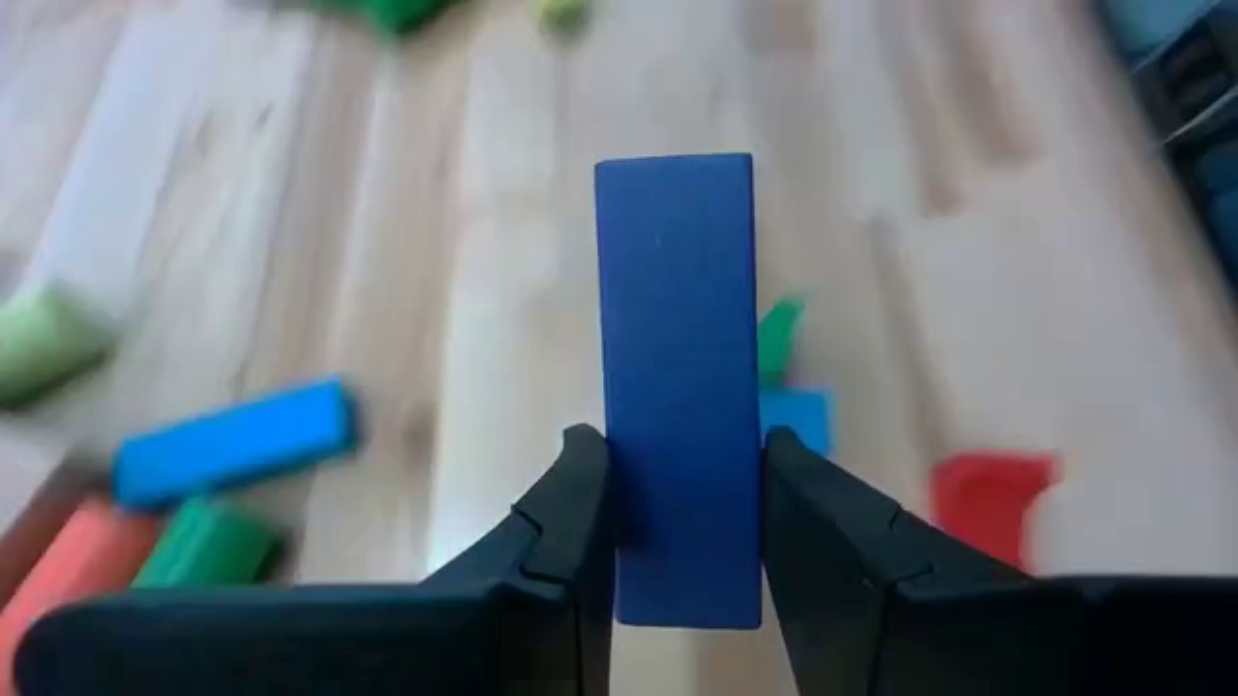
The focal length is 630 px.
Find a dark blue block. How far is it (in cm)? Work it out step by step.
Location: (677, 254)
Edge pixels: (673, 158), (685, 626)
Apparent size = √((685 − 673)² + (626 − 158)²) = 468 px
Actual size ≈ 7.2 cm
Distance from the camera = focal length × actual size ÷ apparent size = 630 × 7.2 ÷ 468 = 9.7 cm
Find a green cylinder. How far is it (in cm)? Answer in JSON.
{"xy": [217, 544], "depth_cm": 19.1}
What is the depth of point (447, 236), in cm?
26.7
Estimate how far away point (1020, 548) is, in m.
0.206
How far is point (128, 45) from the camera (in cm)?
30.9
